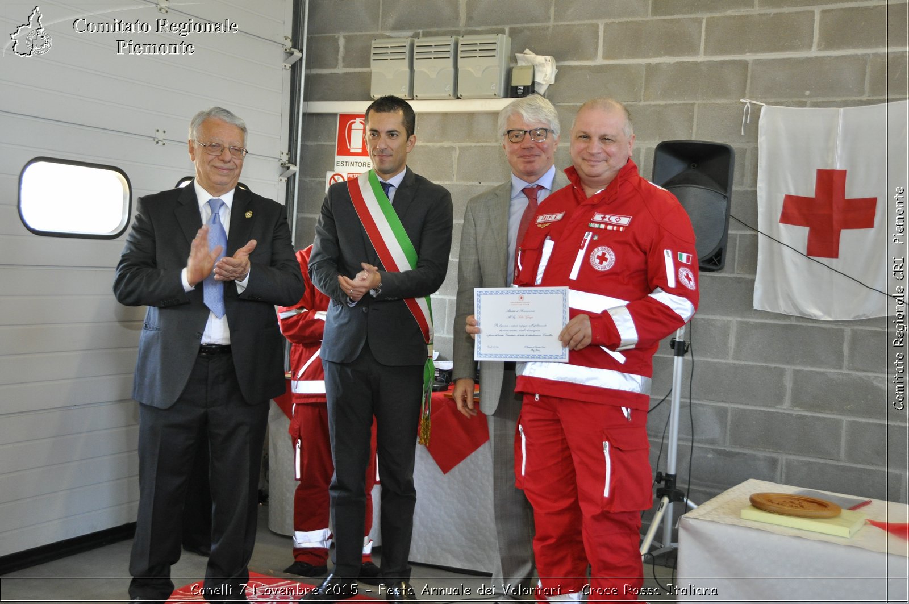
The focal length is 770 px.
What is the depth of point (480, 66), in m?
4.316
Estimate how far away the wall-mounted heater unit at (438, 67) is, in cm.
446.5
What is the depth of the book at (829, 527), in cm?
205.5
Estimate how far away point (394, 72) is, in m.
4.582
